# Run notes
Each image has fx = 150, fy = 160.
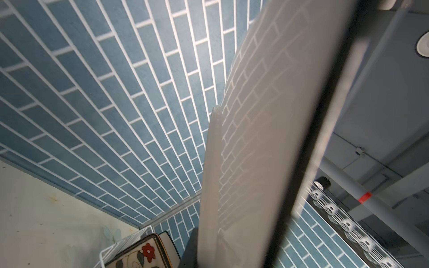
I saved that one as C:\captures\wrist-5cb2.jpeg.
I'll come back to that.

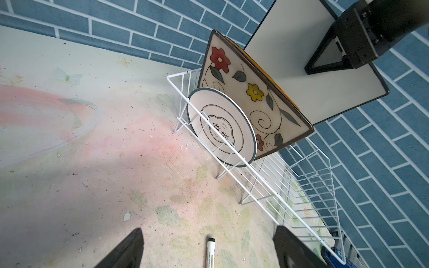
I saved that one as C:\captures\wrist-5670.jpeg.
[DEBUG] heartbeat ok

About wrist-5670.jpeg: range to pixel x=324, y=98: 10.4 in.
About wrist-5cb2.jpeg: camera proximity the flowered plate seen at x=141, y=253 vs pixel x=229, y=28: The flowered plate seen at x=141, y=253.
